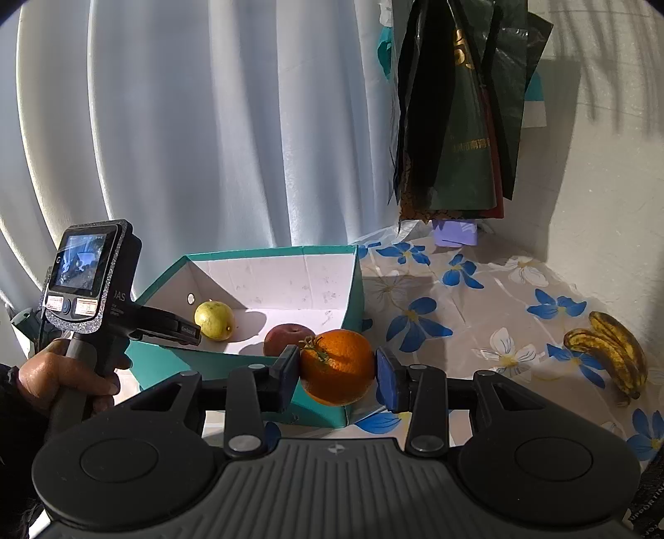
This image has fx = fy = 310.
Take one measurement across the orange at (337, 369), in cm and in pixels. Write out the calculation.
True size ≈ 3.2 cm
Opposite edges: (337, 329), (337, 405)
Apparent size = 405 - 329 = 76 px
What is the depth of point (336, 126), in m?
0.509
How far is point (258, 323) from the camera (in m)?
0.467
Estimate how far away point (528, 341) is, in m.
0.350
